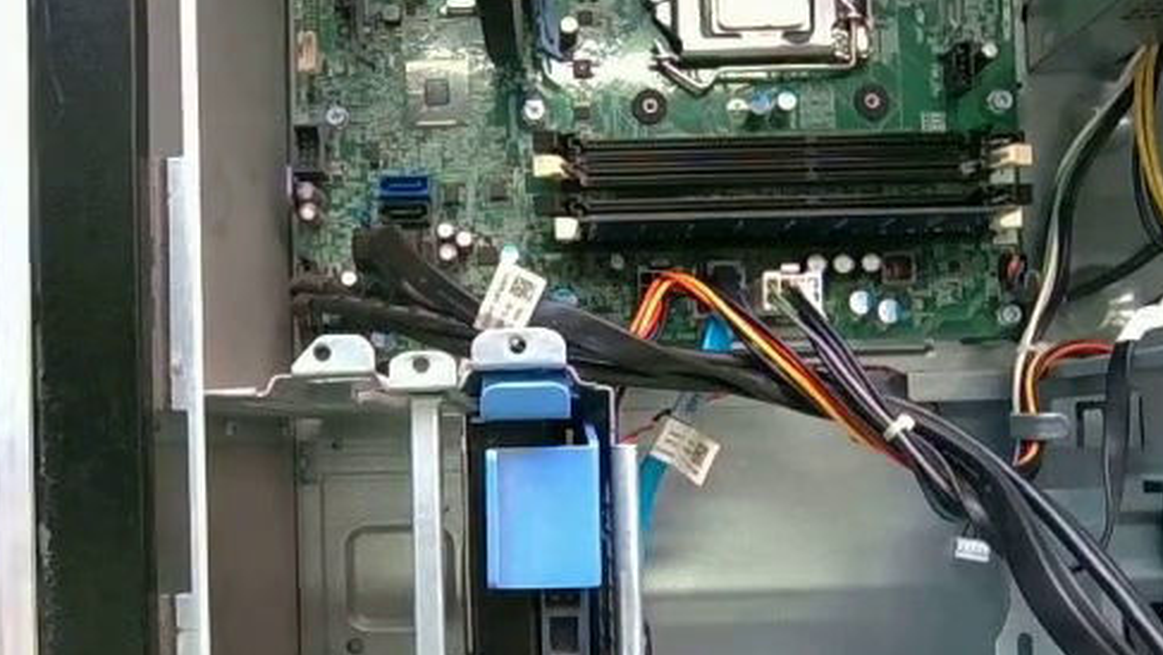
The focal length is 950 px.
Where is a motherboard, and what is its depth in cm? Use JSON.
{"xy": [593, 63], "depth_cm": 31.7}
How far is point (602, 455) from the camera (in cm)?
18.5
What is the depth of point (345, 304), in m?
0.267
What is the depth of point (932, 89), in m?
0.318
